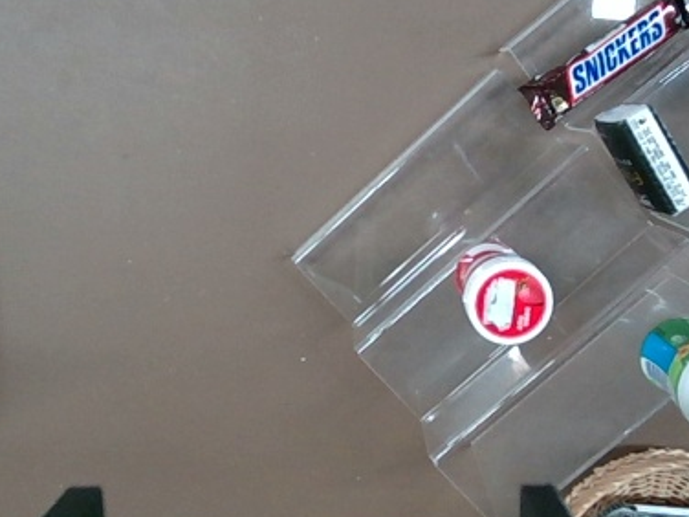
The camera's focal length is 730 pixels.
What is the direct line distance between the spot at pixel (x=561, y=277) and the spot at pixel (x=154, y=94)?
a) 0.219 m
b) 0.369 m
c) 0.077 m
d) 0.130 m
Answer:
b)
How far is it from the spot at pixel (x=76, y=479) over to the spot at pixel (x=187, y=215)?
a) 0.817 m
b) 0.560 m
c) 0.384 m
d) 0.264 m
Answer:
d)
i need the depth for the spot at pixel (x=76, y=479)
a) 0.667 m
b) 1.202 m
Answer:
a)
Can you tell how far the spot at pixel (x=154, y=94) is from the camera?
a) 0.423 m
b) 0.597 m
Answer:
b)
